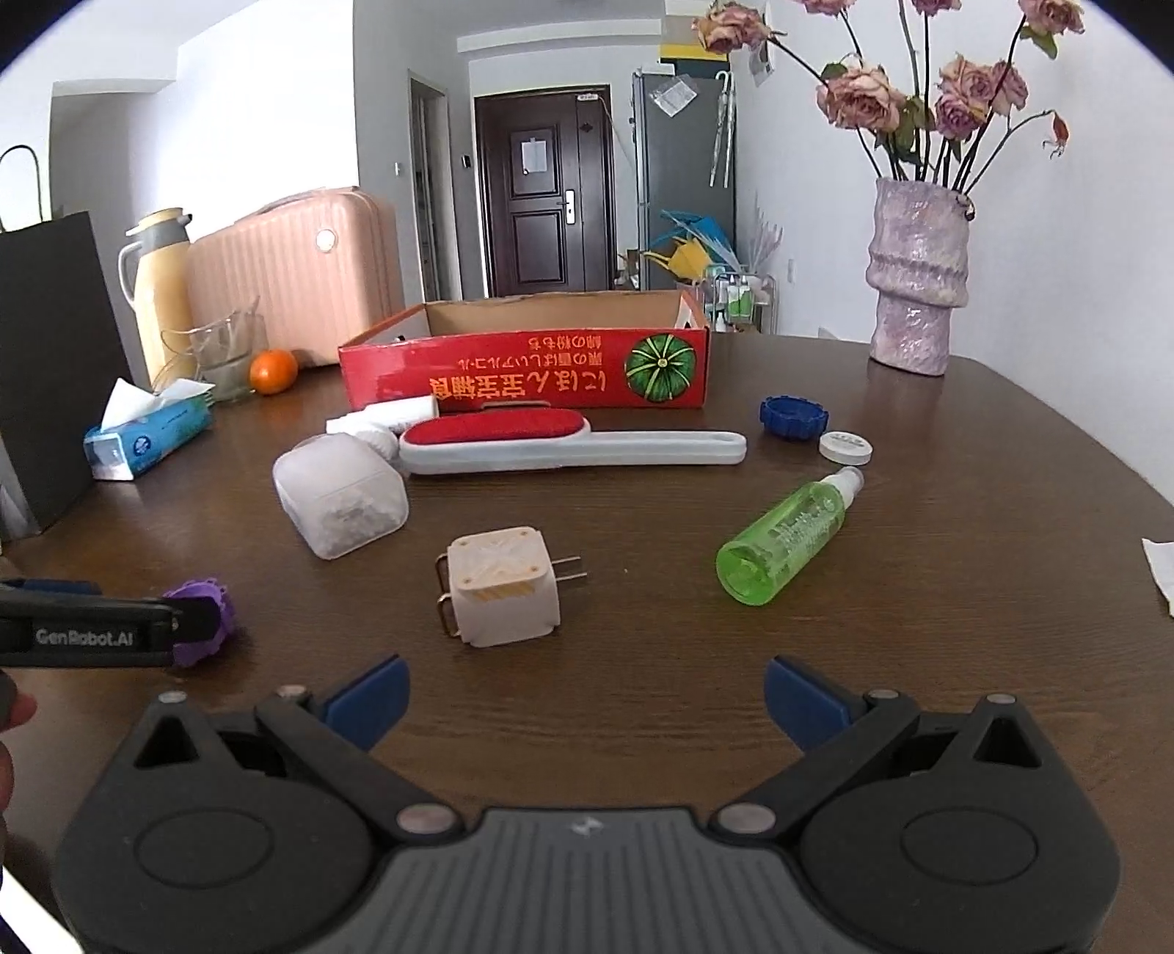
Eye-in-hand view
Suppose the beige plug cube near 501,588 and the green spray bottle near 788,539 swapped spots. In the image, which side of the green spray bottle near 788,539 would the beige plug cube near 501,588 then be on: right or left? right
If I exchange the positions of the beige plug cube near 501,588 and the white cap near 844,446, which way does the white cap near 844,446 travel in this photo, left or right? left
Laying a cloth over one half of the frame, right or left, which half leaves the white cap near 844,446 covered? right
